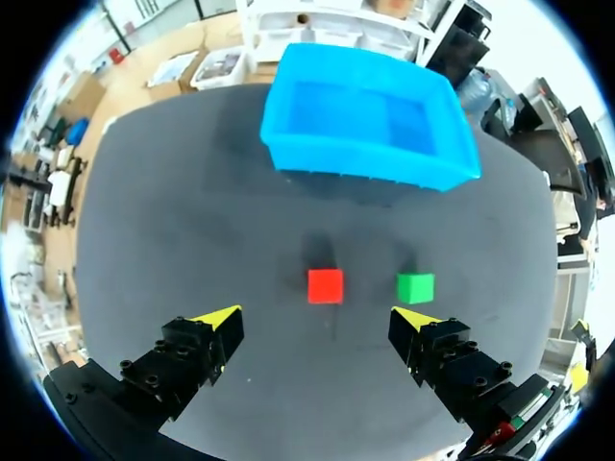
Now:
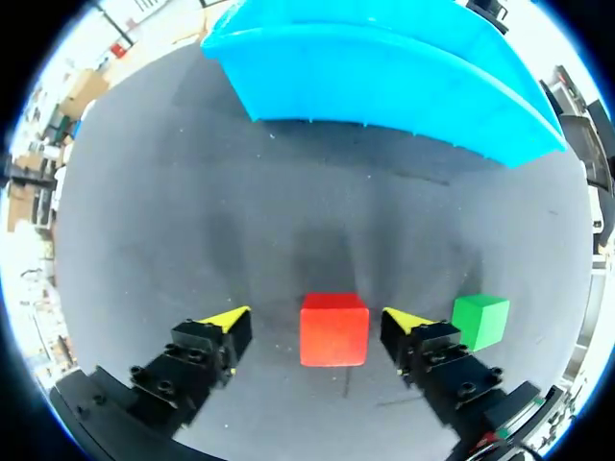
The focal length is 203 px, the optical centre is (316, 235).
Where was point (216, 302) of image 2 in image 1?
[252, 277]
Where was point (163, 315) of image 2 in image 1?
[209, 291]
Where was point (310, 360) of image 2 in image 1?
[312, 300]
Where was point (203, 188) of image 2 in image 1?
[244, 209]
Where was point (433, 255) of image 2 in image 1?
[380, 249]
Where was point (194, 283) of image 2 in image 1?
[237, 266]
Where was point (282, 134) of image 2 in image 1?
[292, 179]
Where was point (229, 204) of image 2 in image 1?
[262, 219]
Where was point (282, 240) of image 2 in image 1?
[294, 240]
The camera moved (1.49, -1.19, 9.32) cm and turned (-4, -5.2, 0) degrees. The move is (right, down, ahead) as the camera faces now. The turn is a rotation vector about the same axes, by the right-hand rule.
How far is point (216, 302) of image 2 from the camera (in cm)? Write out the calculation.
Match in image 1: (252, 277)
Lens distortion: too large to triangulate
Depth ≈ 10.8 cm
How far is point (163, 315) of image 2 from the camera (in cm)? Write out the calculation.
Match in image 1: (209, 291)
Lens distortion: too large to triangulate
Depth ≈ 10.6 cm
